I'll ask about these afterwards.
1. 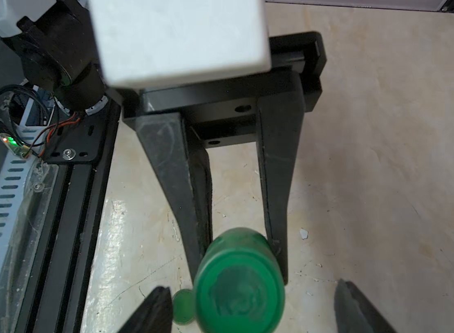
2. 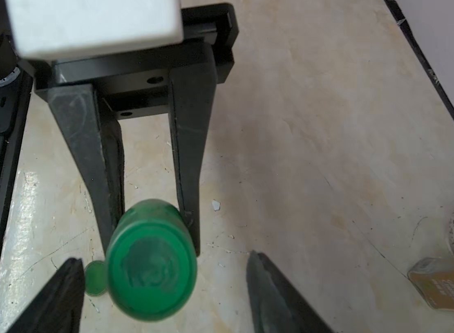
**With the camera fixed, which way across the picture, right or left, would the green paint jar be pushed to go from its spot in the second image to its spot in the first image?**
right

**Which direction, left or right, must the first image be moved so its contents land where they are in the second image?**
left

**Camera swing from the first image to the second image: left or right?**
right

